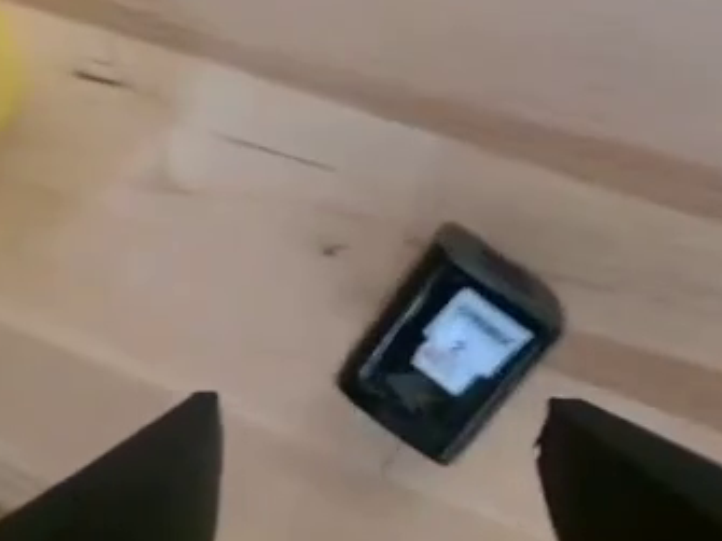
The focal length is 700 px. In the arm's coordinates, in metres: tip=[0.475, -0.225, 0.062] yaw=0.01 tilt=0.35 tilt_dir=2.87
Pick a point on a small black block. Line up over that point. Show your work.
Small black block: at (451, 345)
Going straight down, the gripper lands at: (447, 324)
Offset right in the picture ≈ 0.001 m
Offset up in the picture ≈ -0.005 m
Picture right, in the arm's axes = (cos(yaw), sin(yaw)) = (cos(0.01), sin(0.01)) = (1.000, 0.010)
Picture up, in the arm's axes = (-sin(yaw), cos(yaw)) = (-0.010, 1.000)
Move = offset right × picture right + offset up × picture up = 0.001 × (1.000, 0.010) + (-0.005) × (-0.010, 1.000) = (0.001, -0.005) m
Target = tip + move = (0.475, -0.225) + (0.001, -0.005) = (0.476, -0.230) m
Length of the move = √(0.001² + (-0.005)²) = 0.005 m
Lined up before the move (within 0.02 m)? 0.005 < 0.02, so yes
